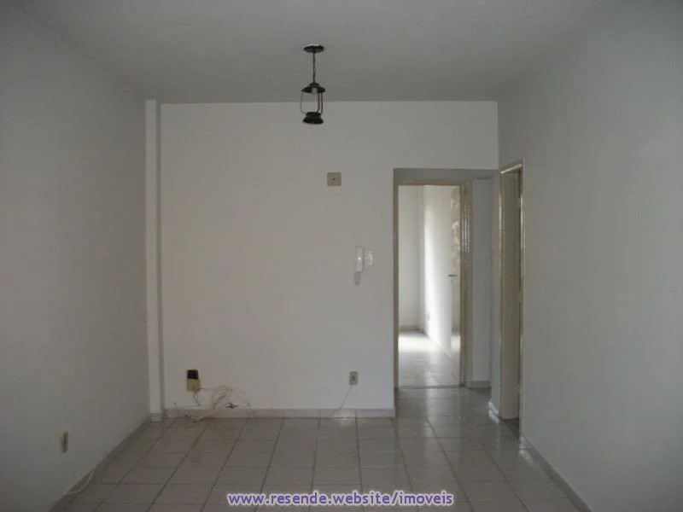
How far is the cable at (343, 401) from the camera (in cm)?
544.6
